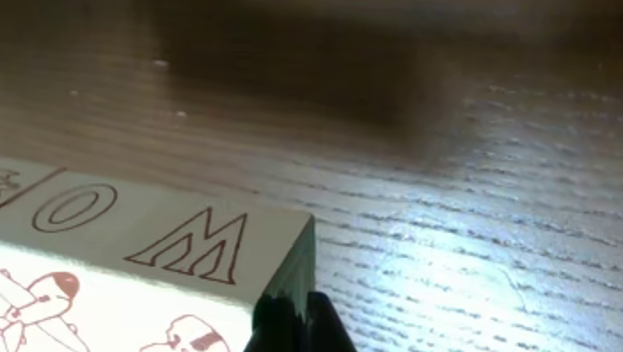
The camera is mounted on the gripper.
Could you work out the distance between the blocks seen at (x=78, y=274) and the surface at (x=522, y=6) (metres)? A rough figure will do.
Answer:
~0.11 metres
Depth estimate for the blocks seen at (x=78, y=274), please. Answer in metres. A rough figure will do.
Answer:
Roughly 0.10 metres.
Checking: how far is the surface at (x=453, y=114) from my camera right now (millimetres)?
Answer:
It's 144 millimetres away.
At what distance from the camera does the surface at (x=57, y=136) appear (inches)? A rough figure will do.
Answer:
Roughly 8 inches from the viewpoint.
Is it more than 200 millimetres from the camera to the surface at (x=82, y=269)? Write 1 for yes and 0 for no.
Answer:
0
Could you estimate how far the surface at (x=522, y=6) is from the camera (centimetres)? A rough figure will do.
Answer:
The depth is 13 centimetres.
